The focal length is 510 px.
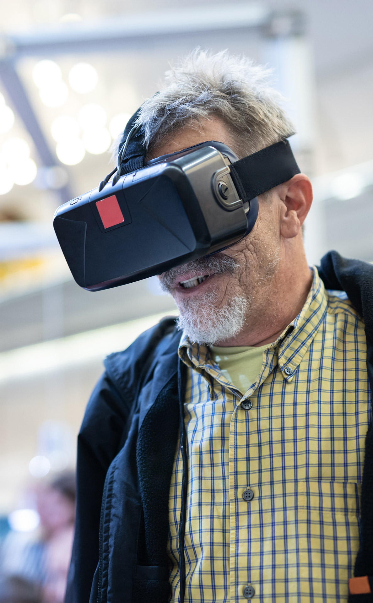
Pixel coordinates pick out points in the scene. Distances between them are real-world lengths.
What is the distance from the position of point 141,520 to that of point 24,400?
15.1ft

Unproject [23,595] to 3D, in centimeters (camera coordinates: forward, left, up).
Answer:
(204, 65, -118)

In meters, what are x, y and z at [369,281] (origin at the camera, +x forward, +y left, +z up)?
(0.93, -0.33, 0.04)

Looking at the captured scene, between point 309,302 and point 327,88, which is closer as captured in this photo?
point 309,302

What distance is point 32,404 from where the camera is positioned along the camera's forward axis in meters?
5.15

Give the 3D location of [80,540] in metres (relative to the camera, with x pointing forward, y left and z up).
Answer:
(1.04, 0.22, -0.49)

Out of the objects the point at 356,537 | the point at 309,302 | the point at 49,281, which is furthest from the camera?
the point at 49,281

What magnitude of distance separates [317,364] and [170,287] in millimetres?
316

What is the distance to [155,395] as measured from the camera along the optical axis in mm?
1021

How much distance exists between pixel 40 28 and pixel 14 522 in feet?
9.01

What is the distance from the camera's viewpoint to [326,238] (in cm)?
325

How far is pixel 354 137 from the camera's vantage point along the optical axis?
307 centimetres

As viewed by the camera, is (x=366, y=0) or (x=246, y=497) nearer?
(x=246, y=497)

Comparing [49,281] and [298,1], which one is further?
[49,281]

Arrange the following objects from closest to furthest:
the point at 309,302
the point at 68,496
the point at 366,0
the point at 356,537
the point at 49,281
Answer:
the point at 356,537 < the point at 309,302 < the point at 366,0 < the point at 68,496 < the point at 49,281

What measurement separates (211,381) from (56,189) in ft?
8.97

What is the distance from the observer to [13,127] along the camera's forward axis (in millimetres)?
3006

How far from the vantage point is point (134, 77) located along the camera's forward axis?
2.76 m

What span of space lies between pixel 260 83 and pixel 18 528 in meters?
2.86

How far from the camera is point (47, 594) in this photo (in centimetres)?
206

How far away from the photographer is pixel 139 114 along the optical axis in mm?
1029

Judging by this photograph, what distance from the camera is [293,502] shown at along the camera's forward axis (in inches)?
32.7

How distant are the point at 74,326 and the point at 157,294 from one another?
1.04 m
